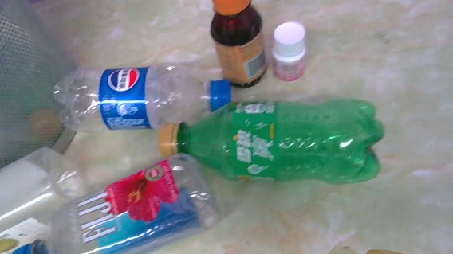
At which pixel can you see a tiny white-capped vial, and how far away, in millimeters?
column 289, row 51, 260 mm

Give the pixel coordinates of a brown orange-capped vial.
column 236, row 33

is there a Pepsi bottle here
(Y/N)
Y

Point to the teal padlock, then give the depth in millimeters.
I can't see the teal padlock here.

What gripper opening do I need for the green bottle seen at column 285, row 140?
55 mm

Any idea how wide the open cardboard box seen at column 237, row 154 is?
I'd need a view that shows the open cardboard box, and this one doesn't.

